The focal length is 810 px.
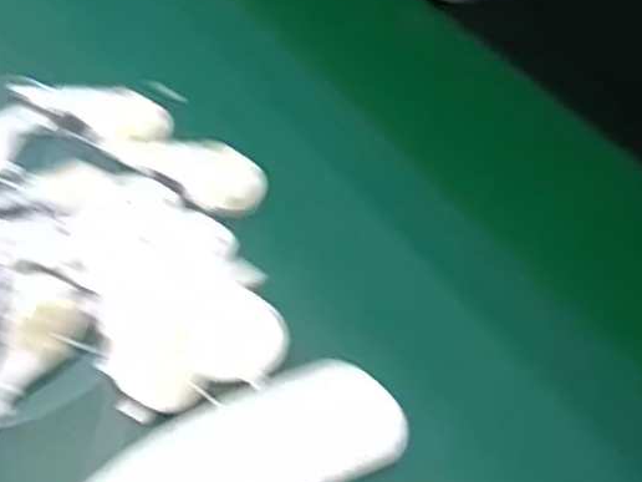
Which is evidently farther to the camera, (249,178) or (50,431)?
(249,178)

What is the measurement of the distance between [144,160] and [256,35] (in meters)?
0.311

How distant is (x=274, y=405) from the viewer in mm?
428

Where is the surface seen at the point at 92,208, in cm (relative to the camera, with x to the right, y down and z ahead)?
(-14.1, -2.0, 48.9)

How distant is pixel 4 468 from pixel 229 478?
0.423 ft

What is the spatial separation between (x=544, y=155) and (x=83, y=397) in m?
0.477

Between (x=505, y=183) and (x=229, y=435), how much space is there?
0.438 metres

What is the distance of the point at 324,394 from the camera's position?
436 millimetres

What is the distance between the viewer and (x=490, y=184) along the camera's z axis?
763 mm

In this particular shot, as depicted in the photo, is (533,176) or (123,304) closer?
(123,304)

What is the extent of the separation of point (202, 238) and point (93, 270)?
6.7 centimetres

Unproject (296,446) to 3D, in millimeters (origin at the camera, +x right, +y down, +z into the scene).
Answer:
(-13, 105, 416)

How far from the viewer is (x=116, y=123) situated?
53.5 centimetres

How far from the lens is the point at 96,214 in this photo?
486mm

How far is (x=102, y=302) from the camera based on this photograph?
1.473 ft

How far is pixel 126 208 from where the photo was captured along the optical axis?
1.608 ft

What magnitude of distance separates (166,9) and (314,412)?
1.612ft

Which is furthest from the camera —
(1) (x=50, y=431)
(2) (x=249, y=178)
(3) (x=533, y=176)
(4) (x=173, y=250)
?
(3) (x=533, y=176)

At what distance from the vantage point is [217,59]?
78.4 cm

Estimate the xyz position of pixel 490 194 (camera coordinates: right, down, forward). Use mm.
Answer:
(157, -43, 763)

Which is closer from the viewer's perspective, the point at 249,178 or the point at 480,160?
the point at 249,178

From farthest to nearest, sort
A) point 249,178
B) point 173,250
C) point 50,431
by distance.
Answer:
point 249,178 > point 173,250 > point 50,431

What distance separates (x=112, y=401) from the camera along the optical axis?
43.1cm
